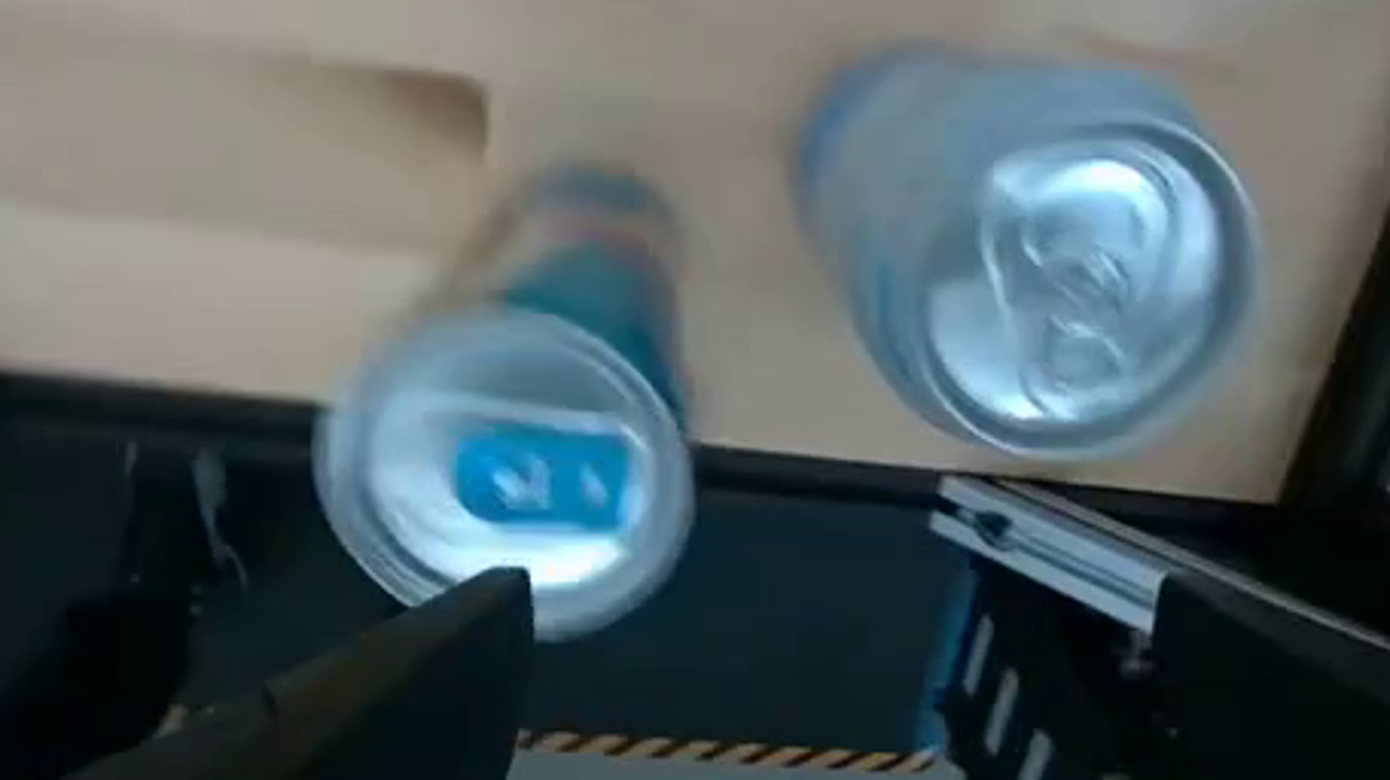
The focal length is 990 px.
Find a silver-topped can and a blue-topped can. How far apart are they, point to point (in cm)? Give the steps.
Silver-topped can: pixel (1074, 254), depth ≈ 15.3 cm
Blue-topped can: pixel (513, 473), depth ≈ 14.7 cm
Gap in the image plane ≈ 9.2 cm
Depth gap = 15.3 - 14.7 = 0.6 cm
Straight-line distance = √(gap in the image plane² + depth gap²) = √(9.2² + 0.6²) = 9.2 cm
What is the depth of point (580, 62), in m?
0.250
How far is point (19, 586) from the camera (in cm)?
29.2
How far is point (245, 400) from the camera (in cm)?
27.8
